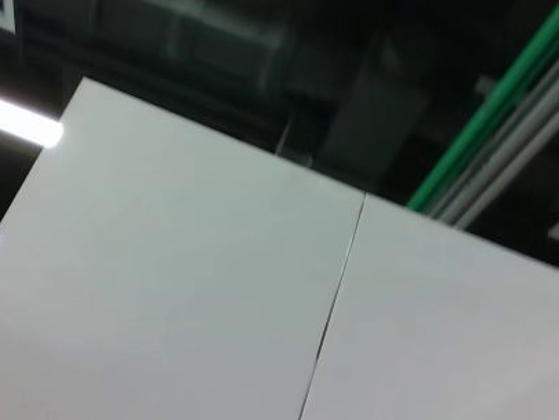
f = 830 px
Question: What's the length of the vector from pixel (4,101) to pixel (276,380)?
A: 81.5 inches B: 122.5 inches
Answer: B

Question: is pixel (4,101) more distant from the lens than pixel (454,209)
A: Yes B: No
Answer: A

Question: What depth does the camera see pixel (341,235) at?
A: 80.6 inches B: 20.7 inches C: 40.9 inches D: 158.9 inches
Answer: C

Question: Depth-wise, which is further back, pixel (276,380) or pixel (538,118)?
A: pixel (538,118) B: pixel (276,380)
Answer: A

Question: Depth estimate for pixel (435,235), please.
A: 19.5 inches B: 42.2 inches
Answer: B

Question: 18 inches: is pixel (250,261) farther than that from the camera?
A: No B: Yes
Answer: B

